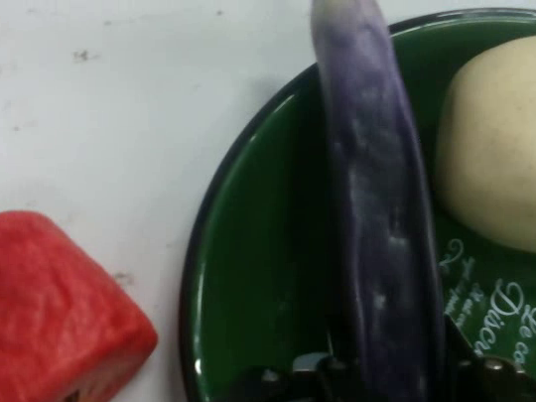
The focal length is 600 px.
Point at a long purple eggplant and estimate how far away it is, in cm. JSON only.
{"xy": [382, 248], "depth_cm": 15.9}
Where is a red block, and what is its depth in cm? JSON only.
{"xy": [45, 328], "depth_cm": 17.2}
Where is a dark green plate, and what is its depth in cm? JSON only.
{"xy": [244, 288], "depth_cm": 21.2}
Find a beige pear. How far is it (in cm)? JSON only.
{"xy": [531, 150], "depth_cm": 18.3}
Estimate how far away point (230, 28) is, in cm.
25.9
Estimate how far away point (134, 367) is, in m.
0.205
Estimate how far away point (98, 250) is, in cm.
23.4
